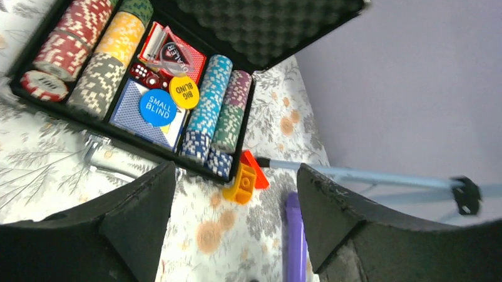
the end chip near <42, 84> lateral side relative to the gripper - left
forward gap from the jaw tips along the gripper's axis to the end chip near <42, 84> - 13 cm
